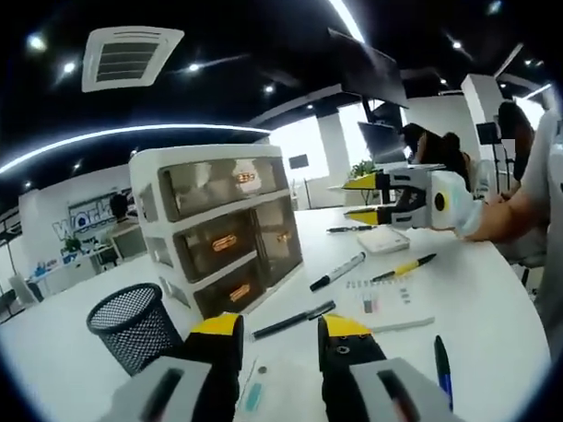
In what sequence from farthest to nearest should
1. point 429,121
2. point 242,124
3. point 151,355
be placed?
point 242,124
point 429,121
point 151,355

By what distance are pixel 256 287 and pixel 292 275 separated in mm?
89

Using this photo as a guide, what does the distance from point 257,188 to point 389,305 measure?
0.795 feet

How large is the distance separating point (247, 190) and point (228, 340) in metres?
0.218

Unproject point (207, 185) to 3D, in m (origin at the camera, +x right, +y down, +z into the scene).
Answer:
(-0.087, -0.031, 0.218)

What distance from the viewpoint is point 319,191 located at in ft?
14.642

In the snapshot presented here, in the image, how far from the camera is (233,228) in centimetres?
24.3

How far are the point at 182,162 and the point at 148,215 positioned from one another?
100 mm

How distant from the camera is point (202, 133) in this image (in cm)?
425.5

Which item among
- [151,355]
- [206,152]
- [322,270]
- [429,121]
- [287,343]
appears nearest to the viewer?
[151,355]

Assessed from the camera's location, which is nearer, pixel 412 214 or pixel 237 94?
pixel 412 214

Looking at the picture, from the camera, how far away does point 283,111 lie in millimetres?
4198

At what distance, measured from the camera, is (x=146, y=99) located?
6.706 feet

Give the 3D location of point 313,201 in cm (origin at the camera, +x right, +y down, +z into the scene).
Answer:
(75.9, -23.0, 455.0)

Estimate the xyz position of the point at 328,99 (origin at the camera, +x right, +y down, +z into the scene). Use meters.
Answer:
(1.111, -2.662, 4.009)

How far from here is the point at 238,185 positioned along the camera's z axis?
0.839 ft

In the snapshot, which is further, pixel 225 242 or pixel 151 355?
pixel 225 242

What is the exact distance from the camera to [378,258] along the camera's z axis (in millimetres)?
319

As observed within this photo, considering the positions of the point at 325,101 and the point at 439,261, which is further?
the point at 325,101

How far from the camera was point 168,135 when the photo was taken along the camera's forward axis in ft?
11.986

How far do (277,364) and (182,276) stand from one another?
0.139 m

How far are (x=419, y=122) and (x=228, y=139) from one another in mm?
4969

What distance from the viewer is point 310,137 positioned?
4.410m
